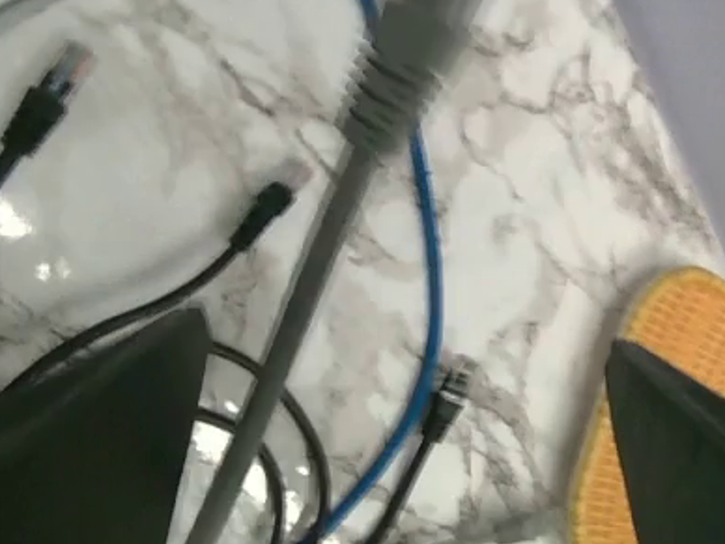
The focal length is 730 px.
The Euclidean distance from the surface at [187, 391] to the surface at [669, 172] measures 37cm.
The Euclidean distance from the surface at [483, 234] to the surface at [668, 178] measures 14cm.
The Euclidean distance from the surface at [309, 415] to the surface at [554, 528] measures 17cm.
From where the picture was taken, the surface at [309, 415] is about 33cm away.
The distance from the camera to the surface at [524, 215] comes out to 38cm.
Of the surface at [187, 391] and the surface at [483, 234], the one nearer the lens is the surface at [187, 391].
